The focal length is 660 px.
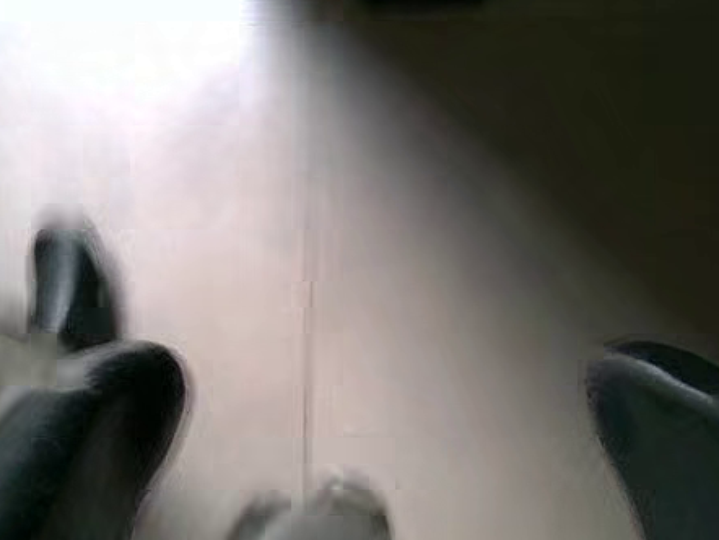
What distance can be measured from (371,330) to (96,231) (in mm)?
301

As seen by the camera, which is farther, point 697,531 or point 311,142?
point 311,142

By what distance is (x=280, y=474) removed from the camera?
2.103 feet

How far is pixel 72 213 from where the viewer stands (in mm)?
675

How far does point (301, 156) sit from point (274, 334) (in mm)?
178

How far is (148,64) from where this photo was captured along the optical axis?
0.676 meters

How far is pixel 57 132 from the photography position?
683mm

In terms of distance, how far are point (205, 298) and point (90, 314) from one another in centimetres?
11.5

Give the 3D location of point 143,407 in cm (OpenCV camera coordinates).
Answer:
(-2.9, 1.9, 8.8)

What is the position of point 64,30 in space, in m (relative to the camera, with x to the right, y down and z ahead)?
(-0.309, -0.251, 0.689)

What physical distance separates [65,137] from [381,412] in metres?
0.432

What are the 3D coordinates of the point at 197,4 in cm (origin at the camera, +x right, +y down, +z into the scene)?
(-16.4, -27.0, 67.4)

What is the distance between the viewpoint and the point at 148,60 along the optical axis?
67.6 centimetres

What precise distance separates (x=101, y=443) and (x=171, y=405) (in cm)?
2.7

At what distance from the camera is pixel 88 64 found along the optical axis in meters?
0.683

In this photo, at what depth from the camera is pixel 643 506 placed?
0.089 m

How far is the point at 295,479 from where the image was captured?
63.9 cm

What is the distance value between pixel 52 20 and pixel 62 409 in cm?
73.7

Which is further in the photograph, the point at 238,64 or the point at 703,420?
the point at 238,64

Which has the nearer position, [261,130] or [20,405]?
[20,405]

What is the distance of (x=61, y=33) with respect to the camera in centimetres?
68.9
